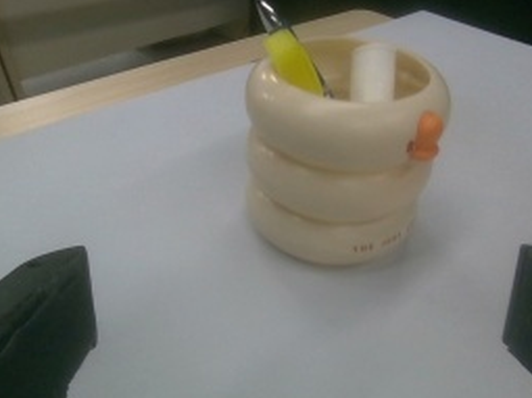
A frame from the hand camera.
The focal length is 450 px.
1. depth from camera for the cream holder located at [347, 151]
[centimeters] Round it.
20 centimeters
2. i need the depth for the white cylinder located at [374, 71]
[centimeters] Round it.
24 centimeters
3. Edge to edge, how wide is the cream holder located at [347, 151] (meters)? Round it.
0.09 meters
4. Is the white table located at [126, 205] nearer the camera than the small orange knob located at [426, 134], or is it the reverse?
the small orange knob
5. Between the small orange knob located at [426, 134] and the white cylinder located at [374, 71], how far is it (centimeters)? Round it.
6 centimeters
